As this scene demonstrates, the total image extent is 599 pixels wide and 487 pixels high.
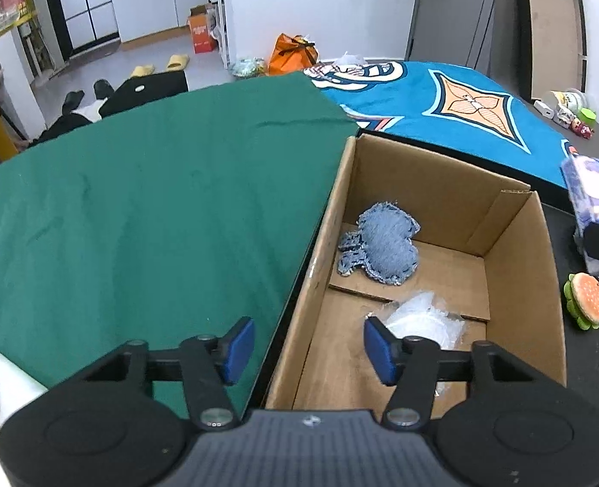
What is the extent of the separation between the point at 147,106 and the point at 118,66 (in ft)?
6.04

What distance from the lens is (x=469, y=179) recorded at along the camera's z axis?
0.20 m

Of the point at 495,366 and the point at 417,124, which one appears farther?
the point at 417,124

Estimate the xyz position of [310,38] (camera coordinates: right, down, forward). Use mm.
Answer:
(42, -917, 1215)

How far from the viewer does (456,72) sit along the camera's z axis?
51.3 centimetres

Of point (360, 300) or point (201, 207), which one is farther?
point (201, 207)

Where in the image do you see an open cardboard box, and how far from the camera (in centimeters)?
(516,262), 19.6 centimeters

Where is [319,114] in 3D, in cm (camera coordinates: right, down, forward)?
(2.7, -17.6, 41.0)

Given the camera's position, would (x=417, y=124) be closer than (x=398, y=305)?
No

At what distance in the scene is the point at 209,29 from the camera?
1508 millimetres

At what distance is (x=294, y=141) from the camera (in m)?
0.38

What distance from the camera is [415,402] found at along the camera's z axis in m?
0.06

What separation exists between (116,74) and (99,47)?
3.350ft

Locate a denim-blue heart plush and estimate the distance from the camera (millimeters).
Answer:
[385,251], 231 millimeters

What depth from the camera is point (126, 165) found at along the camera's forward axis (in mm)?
364

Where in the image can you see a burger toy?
(587, 300)

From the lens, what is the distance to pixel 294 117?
16.06 inches

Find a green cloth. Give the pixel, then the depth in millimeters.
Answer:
(143, 219), 309 millimeters

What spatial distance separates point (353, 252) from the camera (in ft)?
0.79

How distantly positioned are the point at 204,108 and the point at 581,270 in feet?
1.76

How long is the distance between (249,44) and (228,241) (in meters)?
1.25
